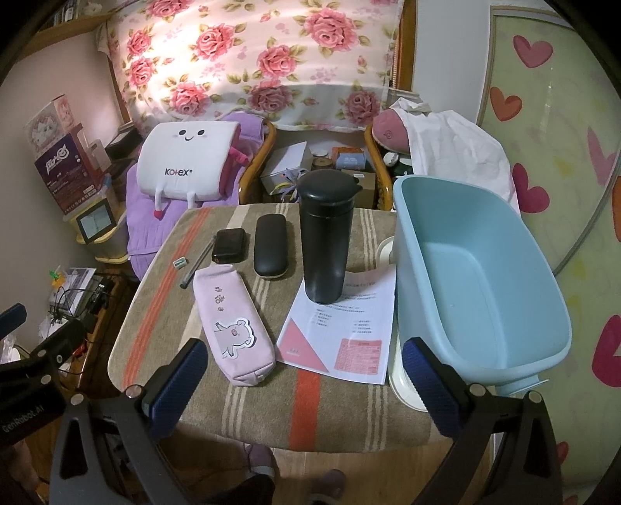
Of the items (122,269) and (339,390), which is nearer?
(339,390)

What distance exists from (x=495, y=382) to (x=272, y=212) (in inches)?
20.51

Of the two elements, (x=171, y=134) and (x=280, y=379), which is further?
(x=171, y=134)

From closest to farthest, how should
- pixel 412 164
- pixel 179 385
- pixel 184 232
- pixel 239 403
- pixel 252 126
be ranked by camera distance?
pixel 179 385 < pixel 239 403 < pixel 184 232 < pixel 412 164 < pixel 252 126

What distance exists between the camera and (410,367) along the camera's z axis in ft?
0.33

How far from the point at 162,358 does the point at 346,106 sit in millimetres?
1072

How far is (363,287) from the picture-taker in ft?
1.29

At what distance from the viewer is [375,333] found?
1.079ft

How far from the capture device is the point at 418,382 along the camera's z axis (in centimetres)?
9.0

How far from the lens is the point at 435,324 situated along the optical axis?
0.19 meters

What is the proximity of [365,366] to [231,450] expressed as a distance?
85.9 cm

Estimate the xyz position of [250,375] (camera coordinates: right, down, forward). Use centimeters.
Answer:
(-7.3, 13.8, 28.6)

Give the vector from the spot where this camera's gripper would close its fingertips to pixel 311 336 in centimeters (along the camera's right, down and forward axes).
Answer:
(0.7, 6.5, 21.9)

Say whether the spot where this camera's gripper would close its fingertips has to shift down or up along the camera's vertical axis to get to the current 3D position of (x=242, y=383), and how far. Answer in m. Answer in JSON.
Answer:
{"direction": "down", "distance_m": 0.120}

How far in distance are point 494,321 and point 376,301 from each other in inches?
9.54

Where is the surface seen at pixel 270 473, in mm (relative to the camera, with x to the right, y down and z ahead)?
(-133, 755, 635)

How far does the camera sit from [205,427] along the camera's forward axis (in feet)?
0.88

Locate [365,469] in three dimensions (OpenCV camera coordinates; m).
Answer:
(0.237, 0.800, 0.681)

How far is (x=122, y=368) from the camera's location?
0.983 feet

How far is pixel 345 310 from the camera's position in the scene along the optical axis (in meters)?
0.38

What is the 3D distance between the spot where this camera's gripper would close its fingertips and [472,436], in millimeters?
98

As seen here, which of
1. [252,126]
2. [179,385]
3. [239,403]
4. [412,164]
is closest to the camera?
[179,385]

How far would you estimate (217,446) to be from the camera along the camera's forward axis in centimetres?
75.8

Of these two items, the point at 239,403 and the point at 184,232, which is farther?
the point at 184,232

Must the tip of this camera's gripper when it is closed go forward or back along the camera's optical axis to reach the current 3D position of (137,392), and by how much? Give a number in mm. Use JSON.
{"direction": "back", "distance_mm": 66}

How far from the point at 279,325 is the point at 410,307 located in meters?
0.20

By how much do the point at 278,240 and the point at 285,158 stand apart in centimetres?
55.7
